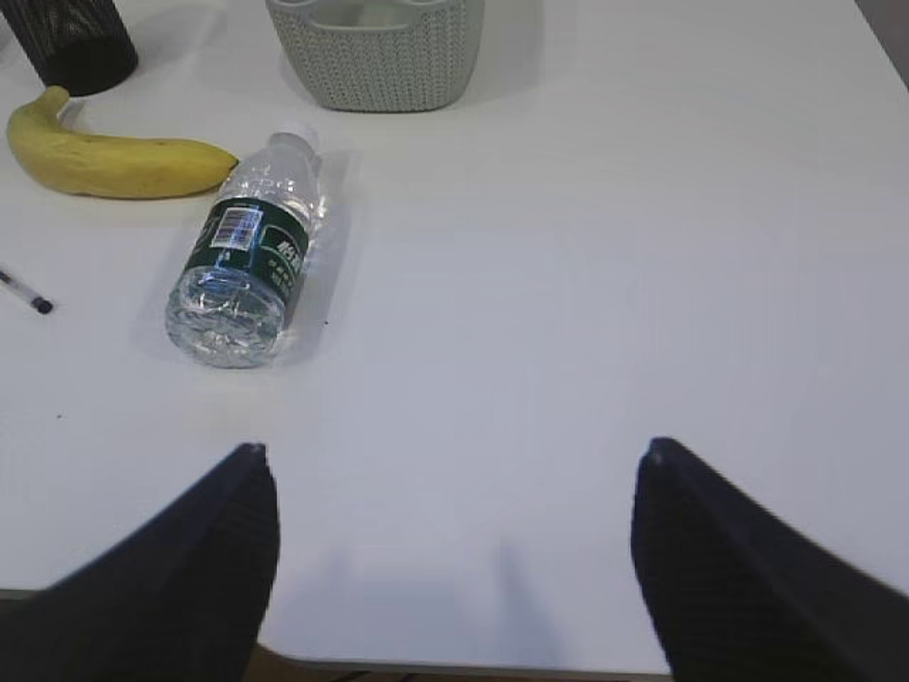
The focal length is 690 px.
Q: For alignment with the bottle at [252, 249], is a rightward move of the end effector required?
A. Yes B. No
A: B.
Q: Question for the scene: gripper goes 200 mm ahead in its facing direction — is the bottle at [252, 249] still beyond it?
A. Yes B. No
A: A.
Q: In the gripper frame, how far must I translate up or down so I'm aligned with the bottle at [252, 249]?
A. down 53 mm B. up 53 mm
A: A.
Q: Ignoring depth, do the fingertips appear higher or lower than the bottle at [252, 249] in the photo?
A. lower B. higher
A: A.
